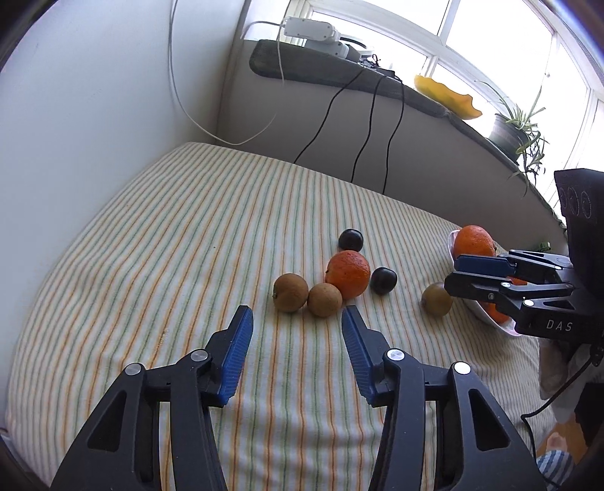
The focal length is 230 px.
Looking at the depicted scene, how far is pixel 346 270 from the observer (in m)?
0.166

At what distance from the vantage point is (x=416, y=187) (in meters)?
0.493

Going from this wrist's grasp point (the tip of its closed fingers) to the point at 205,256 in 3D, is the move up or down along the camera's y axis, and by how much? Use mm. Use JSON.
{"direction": "up", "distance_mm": 30}

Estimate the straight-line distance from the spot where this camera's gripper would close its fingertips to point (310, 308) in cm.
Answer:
3.0

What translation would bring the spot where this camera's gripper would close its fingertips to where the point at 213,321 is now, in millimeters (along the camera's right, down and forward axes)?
(-54, 11, 8)

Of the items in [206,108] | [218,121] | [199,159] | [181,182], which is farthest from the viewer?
[218,121]

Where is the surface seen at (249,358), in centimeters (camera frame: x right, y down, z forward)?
(-2.9, 6.5, 12.8)

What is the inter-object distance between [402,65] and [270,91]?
982 mm

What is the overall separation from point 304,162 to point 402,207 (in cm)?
23.1

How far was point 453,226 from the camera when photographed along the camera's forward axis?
35.6cm

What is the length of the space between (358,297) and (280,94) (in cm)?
39.8

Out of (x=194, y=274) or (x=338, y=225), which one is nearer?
(x=194, y=274)

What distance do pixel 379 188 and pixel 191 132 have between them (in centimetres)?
41.7

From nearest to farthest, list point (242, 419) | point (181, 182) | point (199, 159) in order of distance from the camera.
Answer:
point (242, 419)
point (181, 182)
point (199, 159)

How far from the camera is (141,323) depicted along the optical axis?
0.393 ft

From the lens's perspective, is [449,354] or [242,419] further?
[449,354]

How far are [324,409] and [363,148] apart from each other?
18.00 inches

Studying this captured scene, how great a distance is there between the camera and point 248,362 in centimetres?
12.7

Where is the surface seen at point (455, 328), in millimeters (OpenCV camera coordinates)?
(164, 80, 190)

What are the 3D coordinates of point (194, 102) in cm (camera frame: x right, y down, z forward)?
(-16.7, -24.0, 29.4)

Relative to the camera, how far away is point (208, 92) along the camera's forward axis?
324 mm

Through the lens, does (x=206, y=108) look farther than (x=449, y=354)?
Yes

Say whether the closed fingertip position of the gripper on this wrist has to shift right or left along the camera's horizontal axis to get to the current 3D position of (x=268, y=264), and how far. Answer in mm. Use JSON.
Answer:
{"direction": "left", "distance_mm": 23}

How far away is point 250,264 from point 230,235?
3.7cm

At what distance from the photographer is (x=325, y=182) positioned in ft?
1.019

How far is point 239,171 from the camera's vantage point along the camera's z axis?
276mm

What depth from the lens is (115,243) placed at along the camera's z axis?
15.3 centimetres
